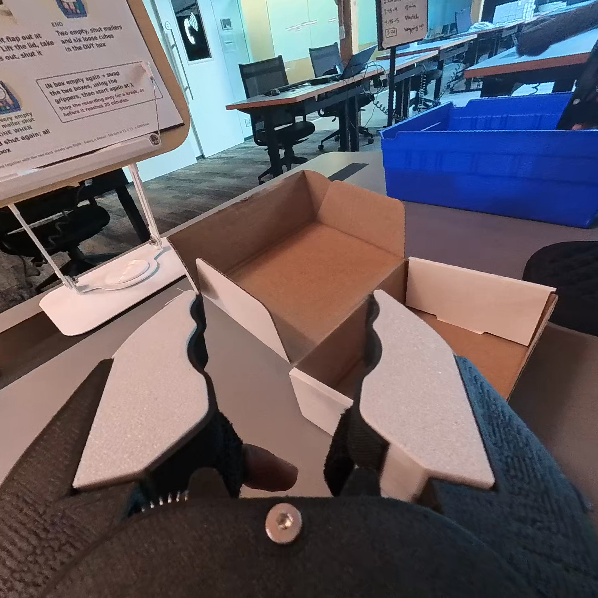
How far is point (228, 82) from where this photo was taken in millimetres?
4952

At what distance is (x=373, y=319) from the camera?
0.120 metres

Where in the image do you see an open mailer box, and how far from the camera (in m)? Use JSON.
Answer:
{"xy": [316, 277], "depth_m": 0.257}

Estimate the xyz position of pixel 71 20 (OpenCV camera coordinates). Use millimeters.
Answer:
(-244, -295, 330)

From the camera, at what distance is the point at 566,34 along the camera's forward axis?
38.3 cm

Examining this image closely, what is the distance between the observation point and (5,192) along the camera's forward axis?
29.1cm

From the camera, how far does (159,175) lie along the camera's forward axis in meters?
4.500

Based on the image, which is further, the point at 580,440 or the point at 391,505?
the point at 580,440

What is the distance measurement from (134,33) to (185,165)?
16.250 feet

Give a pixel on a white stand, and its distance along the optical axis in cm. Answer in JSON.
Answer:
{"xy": [102, 290], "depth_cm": 42.2}

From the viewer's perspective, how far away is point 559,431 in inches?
7.48

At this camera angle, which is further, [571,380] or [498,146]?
[498,146]

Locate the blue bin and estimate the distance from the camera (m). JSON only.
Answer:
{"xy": [505, 171], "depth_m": 0.386}

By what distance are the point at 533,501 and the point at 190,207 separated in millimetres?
3406

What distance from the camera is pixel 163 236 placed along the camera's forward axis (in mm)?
563

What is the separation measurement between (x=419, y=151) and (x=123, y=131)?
1.270ft

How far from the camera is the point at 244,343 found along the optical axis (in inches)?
11.68

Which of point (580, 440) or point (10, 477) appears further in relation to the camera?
point (580, 440)

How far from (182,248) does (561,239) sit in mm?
400

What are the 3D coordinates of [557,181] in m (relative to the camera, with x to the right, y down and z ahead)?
(0.282, -0.127, 0.356)
